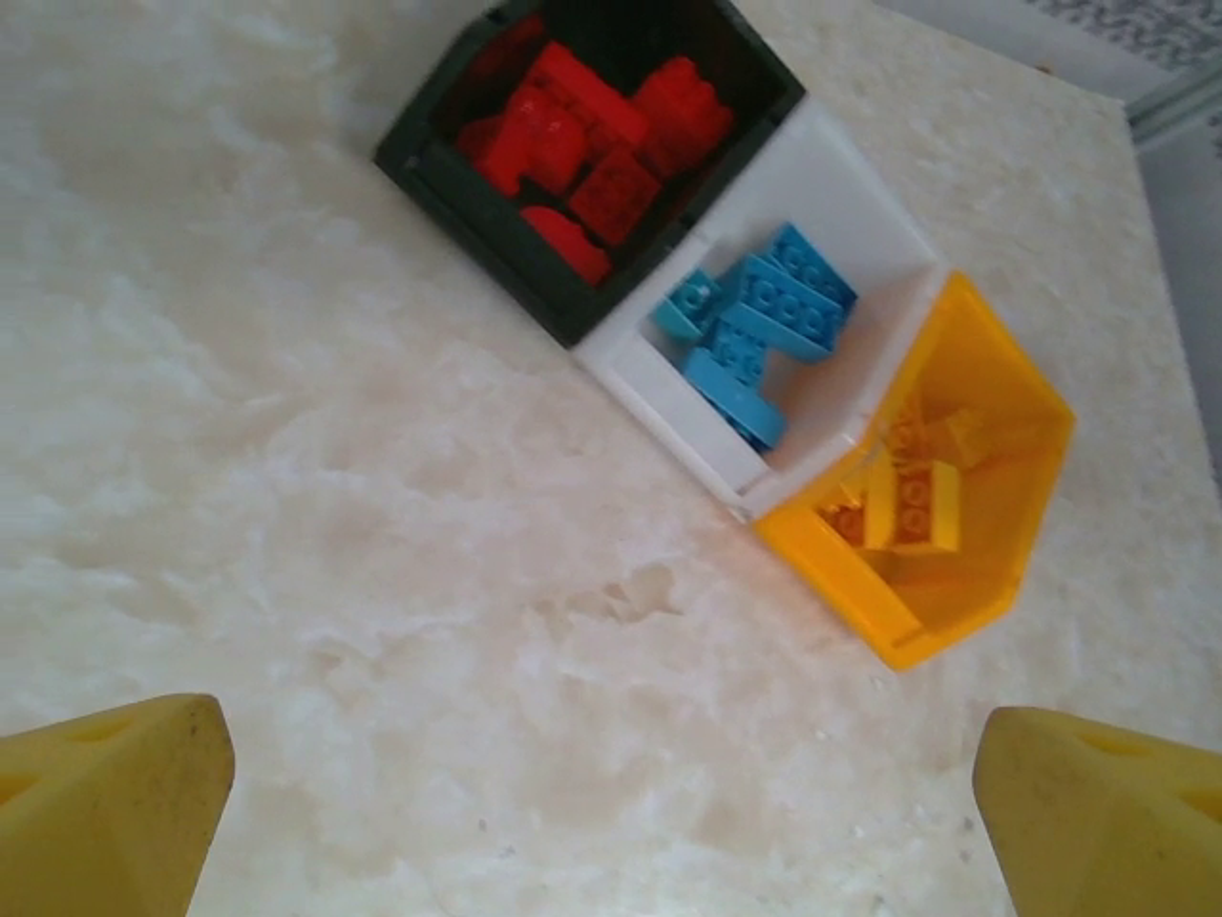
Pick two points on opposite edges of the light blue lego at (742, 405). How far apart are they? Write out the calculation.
Real span ~ 6.3 cm
Edge pixels: (692, 355), (778, 441)
Span in the image = sqrt((778 - 692)**2 + (441 - 355)**2) = 122 px
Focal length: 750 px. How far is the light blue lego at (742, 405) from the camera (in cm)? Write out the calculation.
Distance from the camera = focal length * real span / span in the image = 750 * 6.3 / 122 = 38.7 cm
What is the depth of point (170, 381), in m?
0.291
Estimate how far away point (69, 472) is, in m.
0.270
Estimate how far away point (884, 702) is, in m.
0.424
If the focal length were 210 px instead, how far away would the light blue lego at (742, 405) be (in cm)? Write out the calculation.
Distance from the camera = focal length * real span / span in the image = 210 * 6.3 / 122 = 10.8 cm
